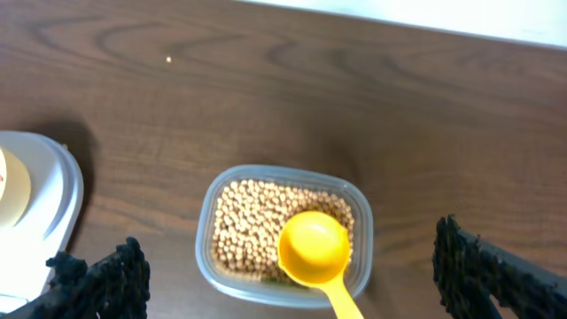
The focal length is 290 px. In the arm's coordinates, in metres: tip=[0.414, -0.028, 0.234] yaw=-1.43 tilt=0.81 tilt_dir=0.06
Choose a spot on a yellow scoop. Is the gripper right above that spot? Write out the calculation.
Yellow scoop: pixel (314, 247)
Where the gripper would land: (264, 268)
Gap right in the image ≈ 0.045 m
Gap up in the image ≈ 0.018 m
Image right, in the arm's axes = (cos(yaw), sin(yaw)) = (cos(-1.43), sin(-1.43)) = (0.140, -0.990)
Image up, in the arm's axes = (-sin(yaw), cos(yaw)) = (0.990, 0.140)
Move = gap right * image right + gap up * image up = 0.045 * (0.140, -0.990) + 0.018 * (0.990, 0.140) = (0.024, -0.042) m
Target = tip + move = (0.414, -0.028) + (0.024, -0.042) = (0.438, -0.070) m
Length of the move = sqrt(0.024^2 + (-0.042)^2) = 0.048 m
Lined up (within 0.02 m)? 0.048 >= 0.02, so no
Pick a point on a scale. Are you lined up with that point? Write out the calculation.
Scale: pixel (32, 240)
Where the gripper would land: (264, 268)
Gap right in the image ≈ -0.228 m
Gap up in the image ≈ 0.022 m
Image right, in the arm's axes = (cos(yaw), sin(yaw)) = (cos(-1.43), sin(-1.43)) = (0.140, -0.990)
Image up, in the arm's axes = (-sin(yaw), cos(yaw)) = (0.990, 0.140)
Move = gap right * image right + gap up * image up = -0.228 * (0.140, -0.990) + 0.022 * (0.990, 0.140) = (-0.010, 0.229) m
Target = tip + move = (0.414, -0.028) + (-0.010, 0.229) = (0.404, 0.201) m
Length of the move = sqrt((-0.010)^2 + 0.229^2) = 0.229 m
Lined up (within 0.02 m)? 0.229 >= 0.02, so no
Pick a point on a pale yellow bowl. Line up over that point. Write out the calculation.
Pale yellow bowl: pixel (14, 175)
Where the gripper would land: (264, 268)
Gap right in the image ≈ -0.231 m
Gap up in the image ≈ 0.075 m
Image right, in the arm's axes = (cos(yaw), sin(yaw)) = (cos(-1.43), sin(-1.43)) = (0.140, -0.990)
Image up, in the arm's axes = (-sin(yaw), cos(yaw)) = (0.990, 0.140)
Move = gap right * image right + gap up * image up = -0.231 * (0.140, -0.990) + 0.075 * (0.990, 0.140) = (0.042, 0.239) m
Target = tip + move = (0.414, -0.028) + (0.042, 0.239) = (0.456, 0.211) m
Length of the move = sqrt(0.042^2 + 0.239^2) = 0.243 m
Lined up before moving (within 0.02 m)? 0.243 >= 0.02, so no
